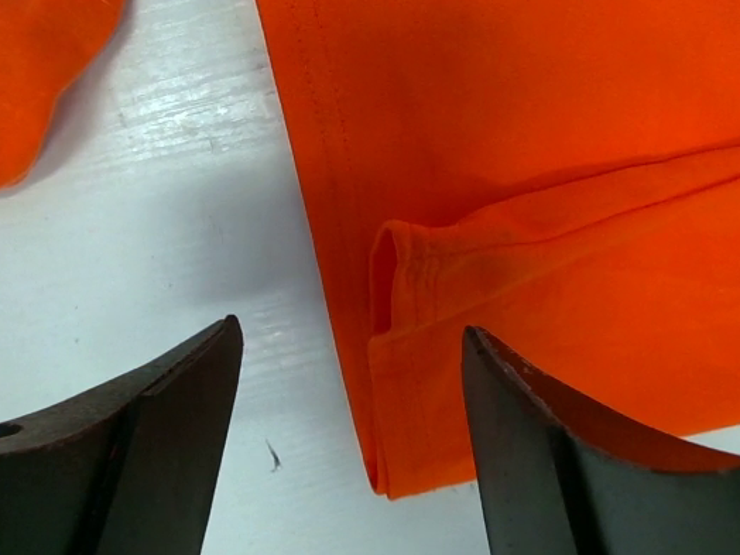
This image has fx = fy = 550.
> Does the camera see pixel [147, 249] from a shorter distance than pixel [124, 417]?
No.
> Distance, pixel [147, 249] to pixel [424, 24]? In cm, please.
11.5
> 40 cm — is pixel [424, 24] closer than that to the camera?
Yes.
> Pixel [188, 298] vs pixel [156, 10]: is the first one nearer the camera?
No.
